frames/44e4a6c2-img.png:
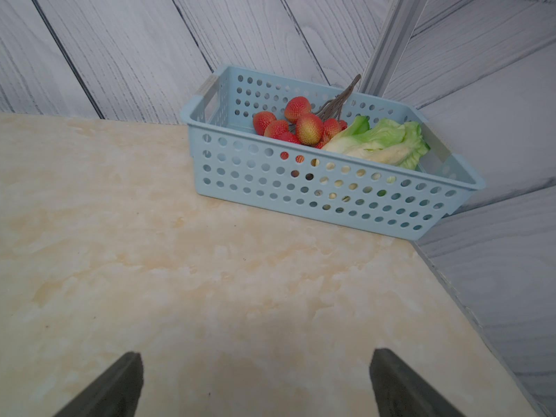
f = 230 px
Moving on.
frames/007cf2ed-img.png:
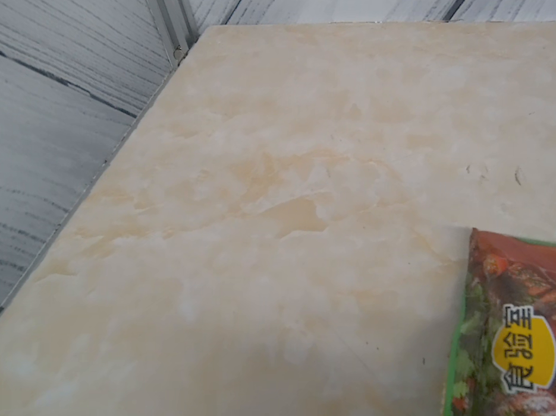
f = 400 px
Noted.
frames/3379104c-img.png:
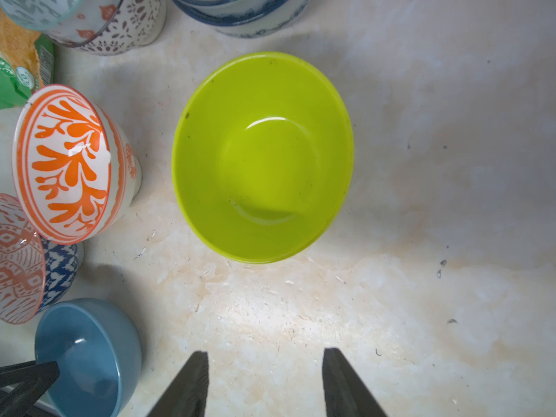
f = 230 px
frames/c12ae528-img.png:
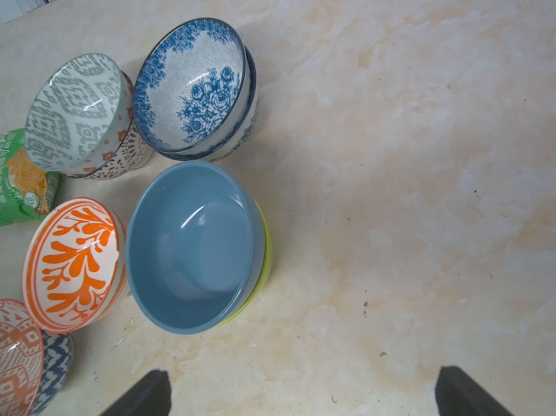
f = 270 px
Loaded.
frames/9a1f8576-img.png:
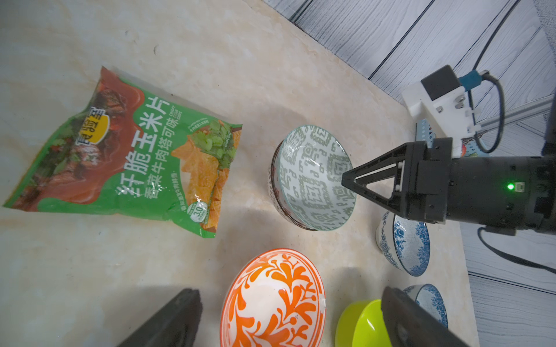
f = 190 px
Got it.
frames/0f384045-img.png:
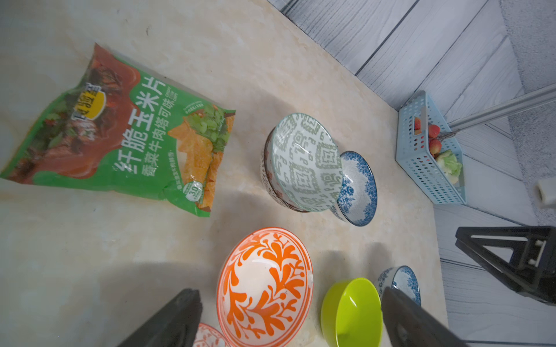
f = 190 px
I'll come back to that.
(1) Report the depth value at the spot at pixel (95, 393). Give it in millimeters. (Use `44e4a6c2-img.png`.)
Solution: 62 mm.
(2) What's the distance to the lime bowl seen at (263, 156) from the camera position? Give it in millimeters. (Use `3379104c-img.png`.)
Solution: 173 mm.
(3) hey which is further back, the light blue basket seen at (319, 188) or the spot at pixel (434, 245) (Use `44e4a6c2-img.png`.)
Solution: The spot at pixel (434, 245).
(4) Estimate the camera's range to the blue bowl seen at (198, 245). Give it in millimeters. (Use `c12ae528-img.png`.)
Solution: 249 mm.
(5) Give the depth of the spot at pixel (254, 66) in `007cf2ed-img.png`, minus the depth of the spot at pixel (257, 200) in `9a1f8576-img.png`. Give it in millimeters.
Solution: 105 mm.
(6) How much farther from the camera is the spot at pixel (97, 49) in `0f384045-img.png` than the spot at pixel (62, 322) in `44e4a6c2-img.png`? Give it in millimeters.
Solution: 33 mm.
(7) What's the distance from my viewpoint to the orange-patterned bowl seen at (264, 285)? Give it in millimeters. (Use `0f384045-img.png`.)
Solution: 240 mm.
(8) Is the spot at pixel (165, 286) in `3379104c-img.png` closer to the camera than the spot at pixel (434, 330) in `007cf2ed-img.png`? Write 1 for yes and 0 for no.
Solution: 0
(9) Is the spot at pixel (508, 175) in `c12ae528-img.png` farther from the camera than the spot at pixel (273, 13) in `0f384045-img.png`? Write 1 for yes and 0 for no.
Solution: 0
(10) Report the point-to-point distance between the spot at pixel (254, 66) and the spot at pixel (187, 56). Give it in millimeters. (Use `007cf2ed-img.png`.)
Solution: 75 mm.
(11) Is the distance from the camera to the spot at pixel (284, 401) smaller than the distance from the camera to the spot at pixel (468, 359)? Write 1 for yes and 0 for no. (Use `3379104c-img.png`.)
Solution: 0
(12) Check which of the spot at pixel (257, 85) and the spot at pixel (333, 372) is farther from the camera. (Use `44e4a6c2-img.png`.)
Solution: The spot at pixel (257, 85).
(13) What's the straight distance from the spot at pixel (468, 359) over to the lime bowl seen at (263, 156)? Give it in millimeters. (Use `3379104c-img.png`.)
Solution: 186 mm.
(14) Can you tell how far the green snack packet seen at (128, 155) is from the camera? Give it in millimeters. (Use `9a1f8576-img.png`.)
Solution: 162 mm.
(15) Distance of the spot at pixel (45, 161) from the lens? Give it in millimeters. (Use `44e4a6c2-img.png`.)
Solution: 238 mm.
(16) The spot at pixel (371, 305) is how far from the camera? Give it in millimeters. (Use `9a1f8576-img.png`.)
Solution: 273 mm.
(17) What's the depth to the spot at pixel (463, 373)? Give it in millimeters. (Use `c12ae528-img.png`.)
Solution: 80 mm.
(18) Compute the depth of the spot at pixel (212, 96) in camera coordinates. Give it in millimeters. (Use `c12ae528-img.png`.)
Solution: 290 mm.
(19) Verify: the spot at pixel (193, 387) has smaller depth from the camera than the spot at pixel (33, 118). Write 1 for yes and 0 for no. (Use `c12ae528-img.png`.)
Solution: 1
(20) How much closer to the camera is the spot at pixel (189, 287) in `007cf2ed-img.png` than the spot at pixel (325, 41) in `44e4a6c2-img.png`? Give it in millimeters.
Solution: 158 mm.
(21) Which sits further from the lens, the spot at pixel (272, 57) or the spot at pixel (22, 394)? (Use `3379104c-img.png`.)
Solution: The spot at pixel (22, 394).
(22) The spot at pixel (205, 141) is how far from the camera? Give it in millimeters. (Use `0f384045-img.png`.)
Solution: 209 mm.
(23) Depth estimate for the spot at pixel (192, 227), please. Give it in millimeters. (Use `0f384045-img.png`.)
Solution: 217 mm.
